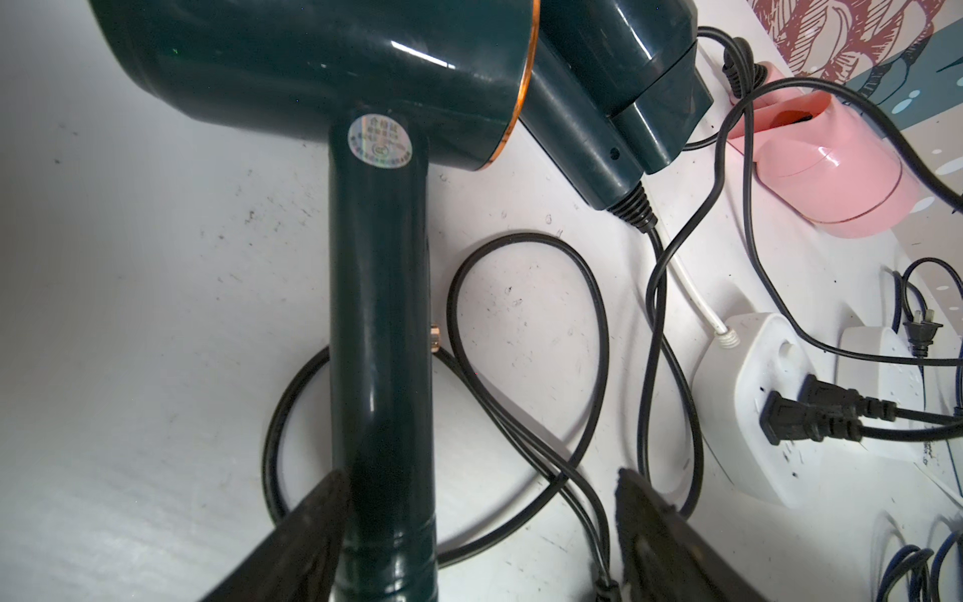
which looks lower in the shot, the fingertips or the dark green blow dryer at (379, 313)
The fingertips
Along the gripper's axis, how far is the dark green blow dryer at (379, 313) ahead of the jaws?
Approx. 0.027 metres
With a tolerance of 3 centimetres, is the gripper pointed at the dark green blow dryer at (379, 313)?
Nope
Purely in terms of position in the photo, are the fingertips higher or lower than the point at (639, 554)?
Higher
